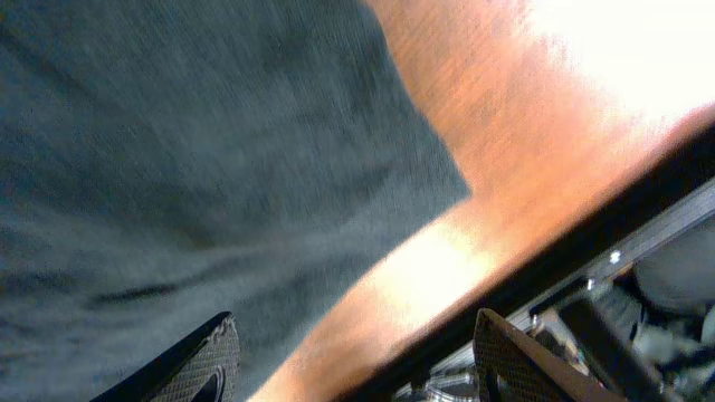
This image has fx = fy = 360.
Where along the depth axis is point (x=140, y=192), counting from the camera? I need it in centimetres. Digits only.
8.1
Who is nearer to the camera, point (x=253, y=232) or point (x=549, y=257)?
point (x=253, y=232)
Estimate the real-world distance between point (x=140, y=192) and point (x=488, y=219). I need it in centimetres. Digits only.
12.8
Could you tell me how far apart point (x=494, y=352) and point (x=507, y=314) really are? I need it in centimetres. Digits only.
17.1
Which of these two is further from the camera: point (x=488, y=219), point (x=494, y=352)?
point (x=488, y=219)
